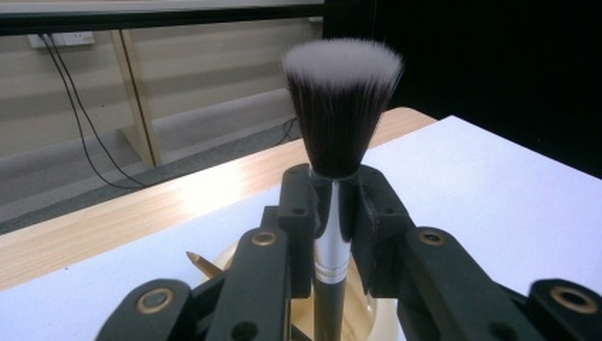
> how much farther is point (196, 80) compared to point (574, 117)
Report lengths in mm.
576
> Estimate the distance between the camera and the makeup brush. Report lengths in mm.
76
